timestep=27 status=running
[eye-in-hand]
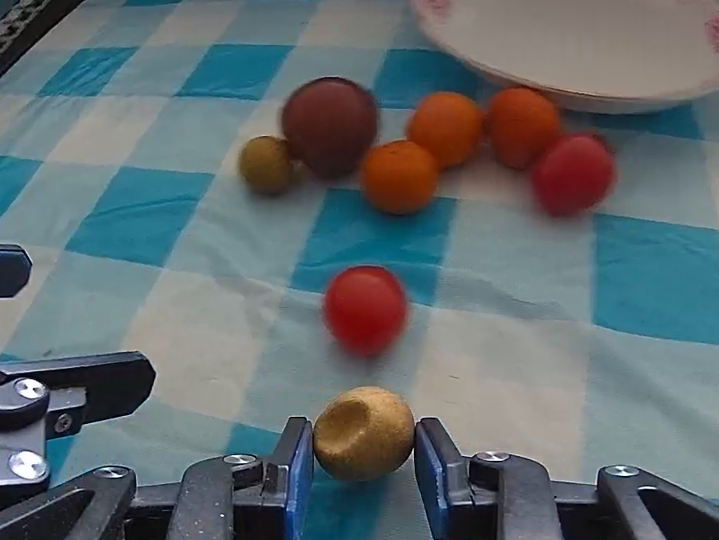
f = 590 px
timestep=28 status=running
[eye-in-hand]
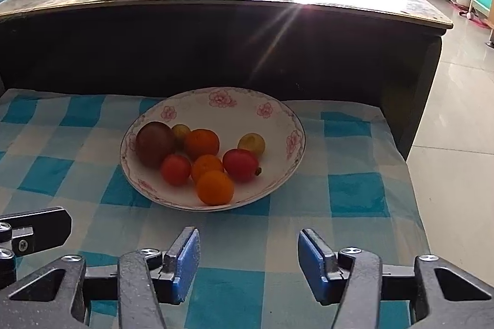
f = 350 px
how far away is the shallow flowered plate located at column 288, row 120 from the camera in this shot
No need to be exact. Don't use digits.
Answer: Thirty-five centimetres.
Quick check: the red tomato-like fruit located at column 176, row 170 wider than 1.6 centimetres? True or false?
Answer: True.
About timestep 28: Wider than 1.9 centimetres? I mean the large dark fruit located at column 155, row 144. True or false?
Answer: True.
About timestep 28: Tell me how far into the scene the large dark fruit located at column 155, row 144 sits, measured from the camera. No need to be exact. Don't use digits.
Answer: Thirty-one centimetres.
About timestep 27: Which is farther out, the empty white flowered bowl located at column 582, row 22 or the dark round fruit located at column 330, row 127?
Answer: The empty white flowered bowl.
